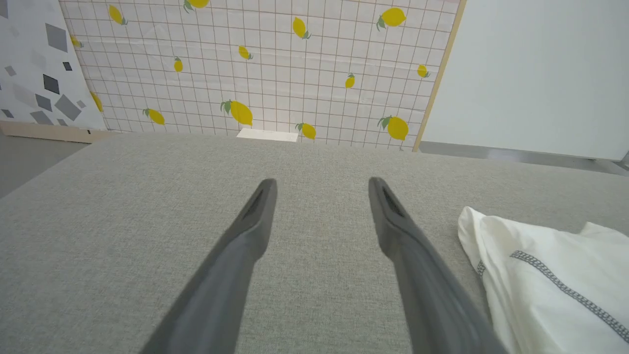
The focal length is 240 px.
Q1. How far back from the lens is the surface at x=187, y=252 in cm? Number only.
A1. 21.8

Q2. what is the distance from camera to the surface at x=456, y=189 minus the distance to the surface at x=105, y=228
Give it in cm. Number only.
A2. 9.0

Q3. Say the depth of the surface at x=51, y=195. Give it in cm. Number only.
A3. 27.3

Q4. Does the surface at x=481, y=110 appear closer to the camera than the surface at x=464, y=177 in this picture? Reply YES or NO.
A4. NO

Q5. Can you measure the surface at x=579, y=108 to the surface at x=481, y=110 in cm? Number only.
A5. 45.0

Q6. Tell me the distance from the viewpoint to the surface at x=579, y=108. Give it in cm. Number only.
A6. 101.0

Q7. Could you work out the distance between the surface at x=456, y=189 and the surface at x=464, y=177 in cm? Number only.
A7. 4.6

